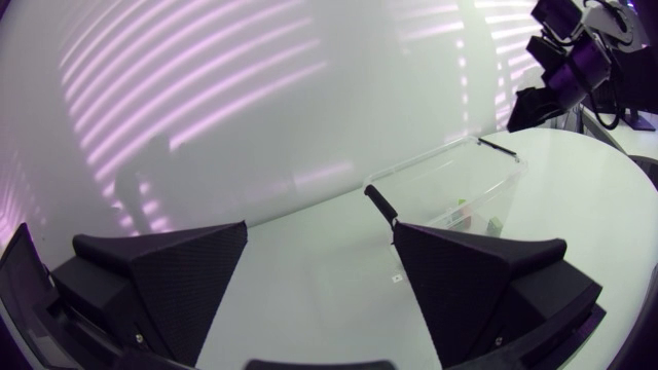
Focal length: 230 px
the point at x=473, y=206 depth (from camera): 27.0 cm
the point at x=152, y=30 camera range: 46.1 cm
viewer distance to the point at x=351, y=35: 58.8 cm
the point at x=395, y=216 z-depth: 30.7 cm
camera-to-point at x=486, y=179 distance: 44.0 cm
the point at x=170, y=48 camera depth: 50.0 cm
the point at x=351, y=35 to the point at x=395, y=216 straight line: 52.8 cm
